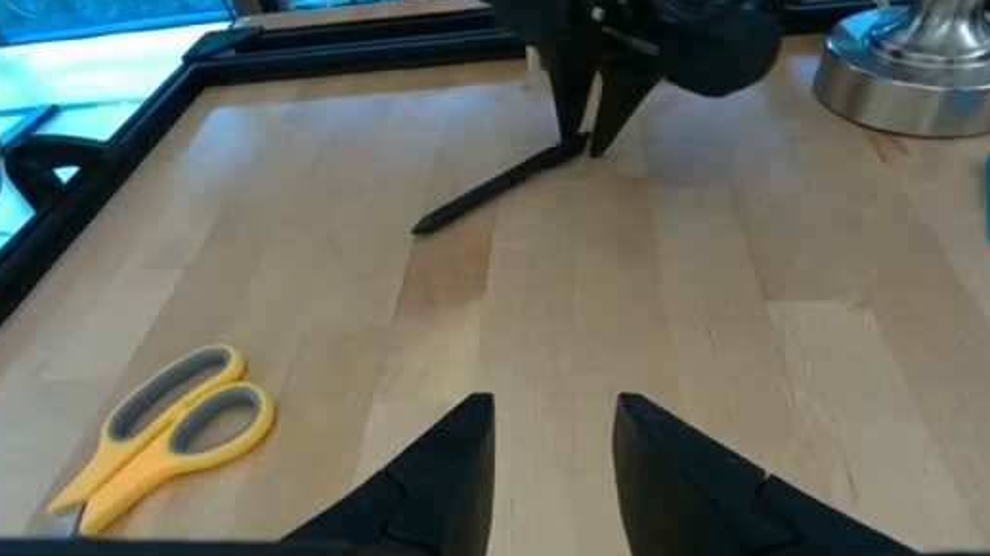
(1) Horizontal alignment with the yellow-handled scissors at (171, 432) requires moving which way, left or right?
Solution: left
(2) Vertically, in the tool's frame, how far is it from the tool tip's line to the yellow-handled scissors at (171, 432), in millimeters?
Solution: down by 90
